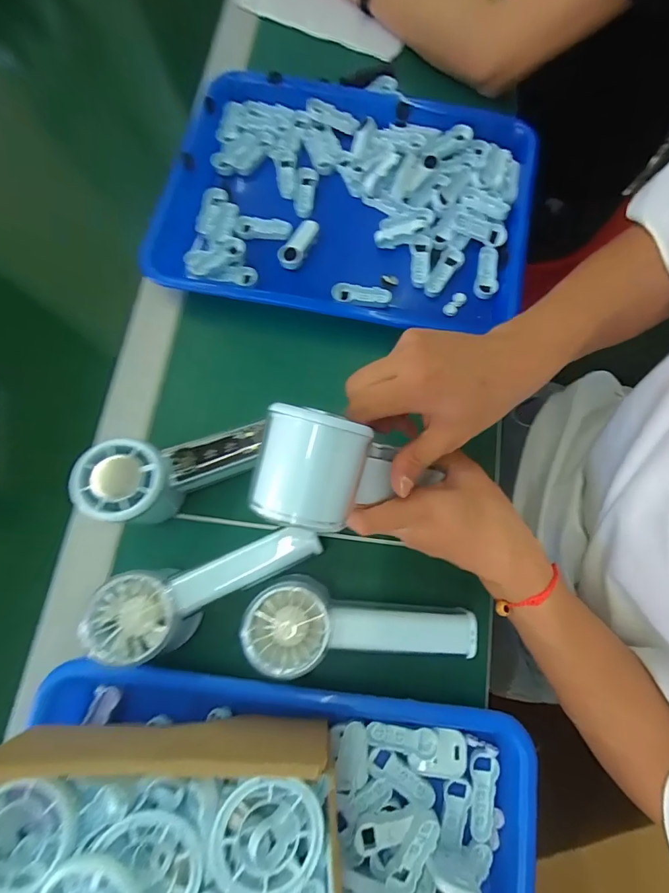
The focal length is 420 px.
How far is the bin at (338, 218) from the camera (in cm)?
39.9
